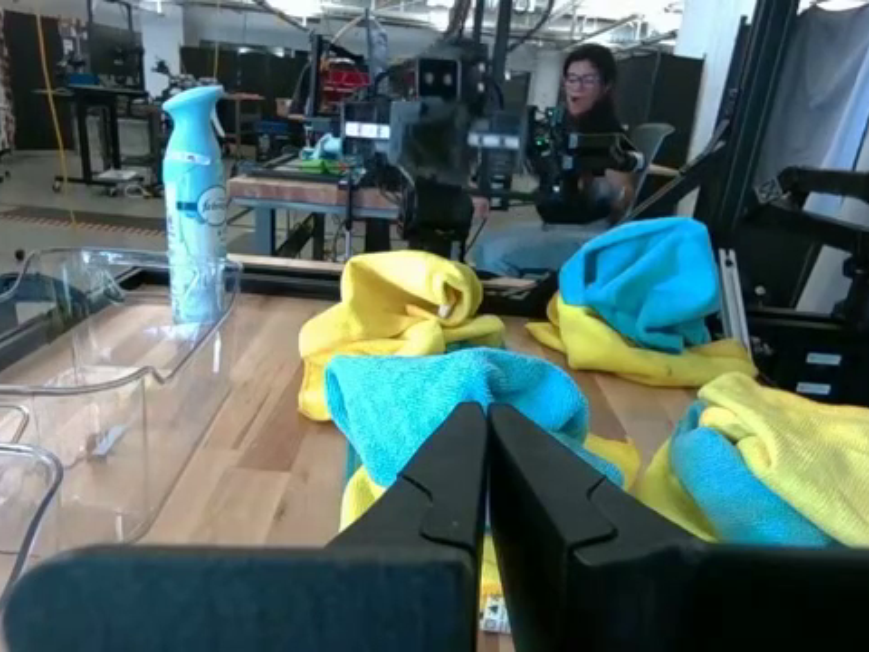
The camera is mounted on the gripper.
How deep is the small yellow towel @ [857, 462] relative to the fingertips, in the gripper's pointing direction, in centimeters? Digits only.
18.3
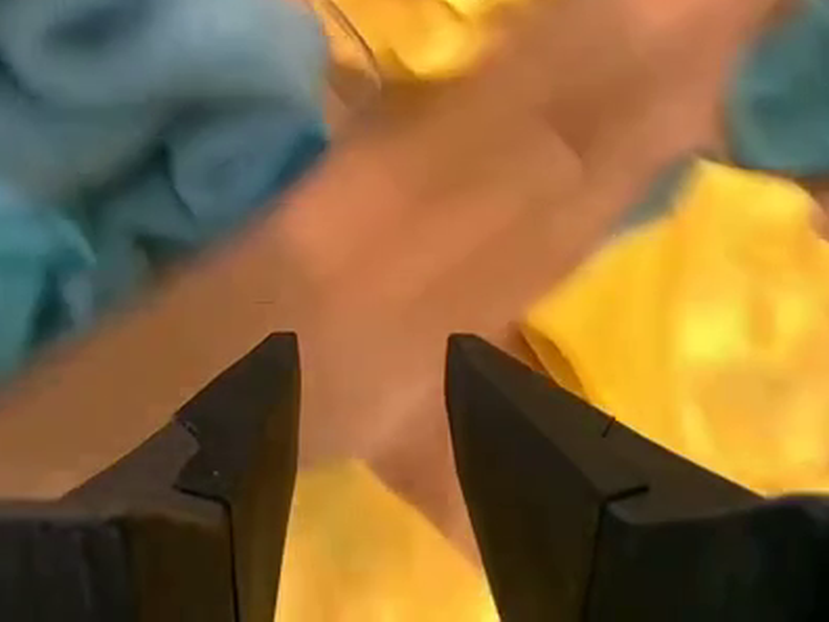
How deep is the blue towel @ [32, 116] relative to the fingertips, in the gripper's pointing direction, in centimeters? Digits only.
7.9
